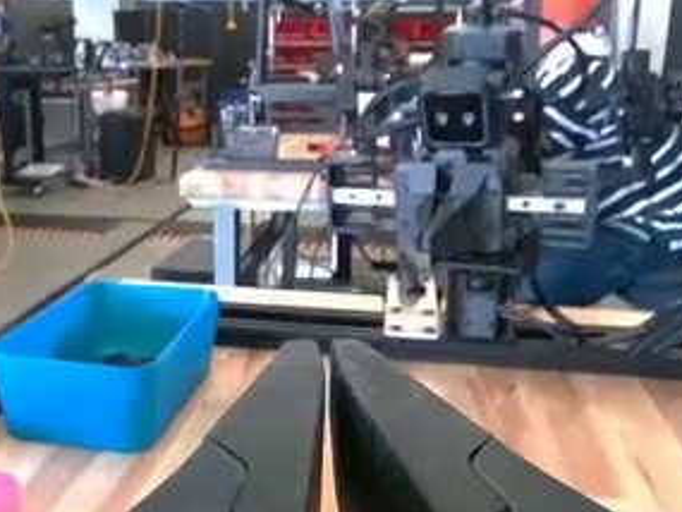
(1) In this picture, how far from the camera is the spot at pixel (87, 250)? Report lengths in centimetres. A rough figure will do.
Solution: about 430 centimetres
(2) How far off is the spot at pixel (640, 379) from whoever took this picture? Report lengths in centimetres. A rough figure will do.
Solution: about 69 centimetres
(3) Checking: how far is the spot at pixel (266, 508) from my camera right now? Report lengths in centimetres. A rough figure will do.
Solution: about 6 centimetres
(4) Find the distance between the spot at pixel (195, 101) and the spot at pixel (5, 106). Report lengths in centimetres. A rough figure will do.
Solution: about 139 centimetres
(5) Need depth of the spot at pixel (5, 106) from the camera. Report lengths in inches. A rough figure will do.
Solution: about 215 inches
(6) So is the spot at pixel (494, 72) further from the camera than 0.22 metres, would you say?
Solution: yes
